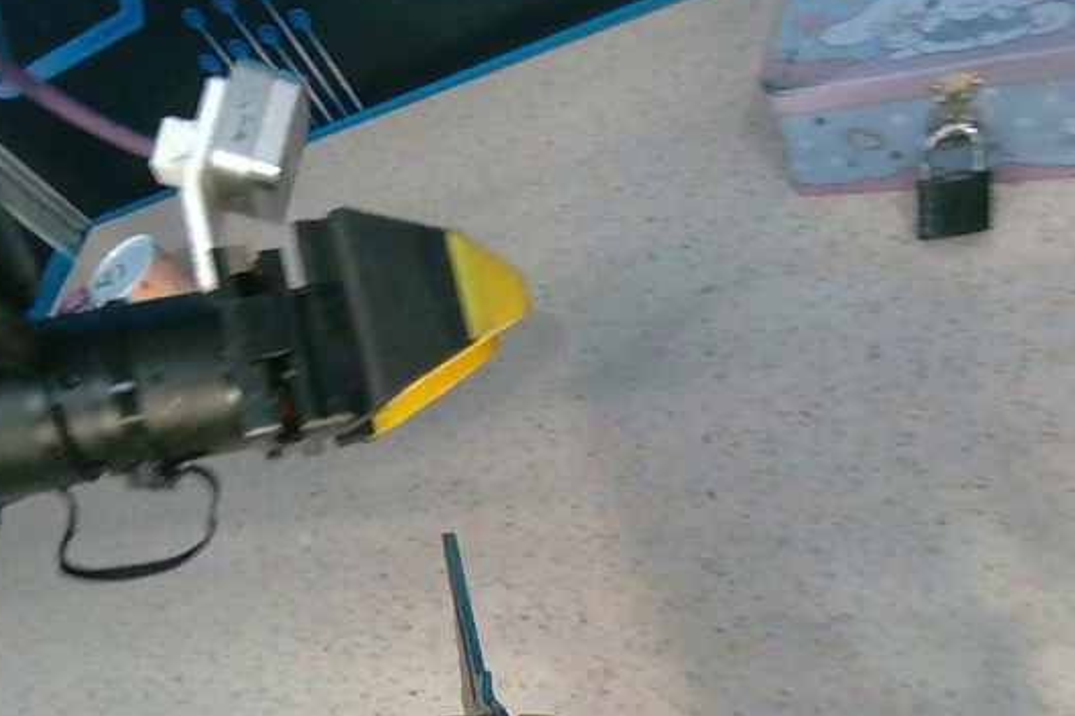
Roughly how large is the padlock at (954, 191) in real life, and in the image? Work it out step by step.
Actual size ≈ 5.1 cm
Endpoints: (954, 125), (954, 236)
Size in pixels = 236 − 125 = 111 px
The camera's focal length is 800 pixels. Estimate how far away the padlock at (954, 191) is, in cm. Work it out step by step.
Distance from the camera = focal length × actual size ÷ size in pixels = 800 × 5.1 ÷ 111 = 36.8 cm
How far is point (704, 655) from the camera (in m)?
0.351
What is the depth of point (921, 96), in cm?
36.5
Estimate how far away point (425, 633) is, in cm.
42.4
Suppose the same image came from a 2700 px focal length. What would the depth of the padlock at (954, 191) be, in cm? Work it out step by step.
Distance from the camera = focal length × actual size ÷ size in pixels = 2700 × 5.1 ÷ 111 = 124.1 cm
